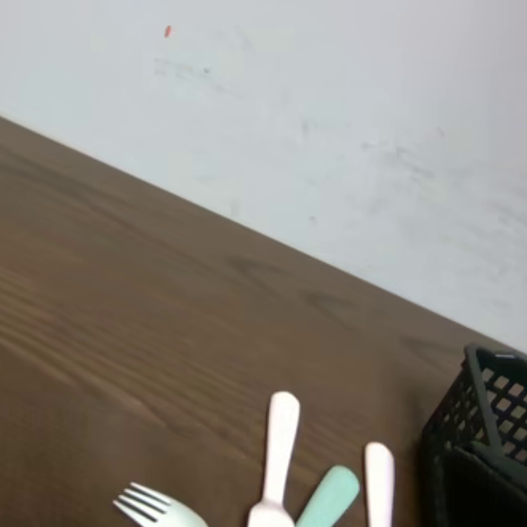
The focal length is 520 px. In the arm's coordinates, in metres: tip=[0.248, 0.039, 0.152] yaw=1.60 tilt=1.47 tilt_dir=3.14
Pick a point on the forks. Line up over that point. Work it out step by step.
Forks: pixel (179, 526)
Spot straight below the gripper: below the picture
Error right in the picture ≈ 0.055 m
Error up in the picture ≈ 0.104 m
Picture right, in the arm's axes = (cos(yaw), sin(yaw)) = (cos(1.60), sin(1.60)) = (-0.029, 1.000)
Picture up, in the arm's axes = (-sin(yaw), cos(yaw)) = (-1.000, -0.029)
Move = error right × picture right + error up × picture up = 0.055 × (-0.029, 1.000) + 0.104 × (-1.000, -0.029) = (-0.106, 0.052) m
Target = tip + move = (0.248, 0.039) + (-0.106, 0.052) = (0.142, 0.091) m
Length of the move = √((-0.106)² + 0.052²) = 0.118 m
Lined up before the move (within 0.02 m)? 0.118 ≥ 0.02, so no
